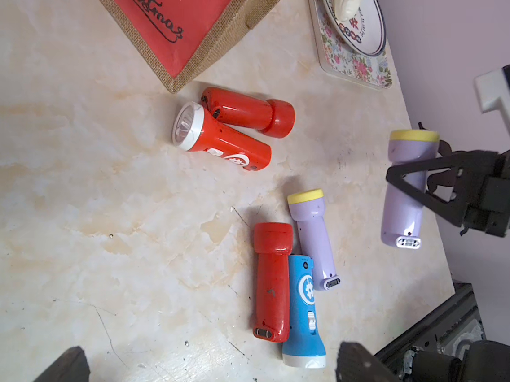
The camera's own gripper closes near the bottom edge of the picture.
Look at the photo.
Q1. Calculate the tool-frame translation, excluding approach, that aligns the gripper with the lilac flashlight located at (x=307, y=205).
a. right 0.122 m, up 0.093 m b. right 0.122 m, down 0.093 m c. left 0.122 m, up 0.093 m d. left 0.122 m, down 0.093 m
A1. b

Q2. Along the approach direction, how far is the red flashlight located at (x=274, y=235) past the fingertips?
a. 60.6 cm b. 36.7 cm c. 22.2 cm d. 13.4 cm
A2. c

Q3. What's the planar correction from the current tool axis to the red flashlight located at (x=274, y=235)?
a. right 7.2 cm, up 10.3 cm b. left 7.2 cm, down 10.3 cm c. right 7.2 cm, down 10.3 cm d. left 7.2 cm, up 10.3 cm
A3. c

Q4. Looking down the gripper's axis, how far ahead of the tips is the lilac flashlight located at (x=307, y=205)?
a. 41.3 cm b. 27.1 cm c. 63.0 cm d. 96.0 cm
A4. b

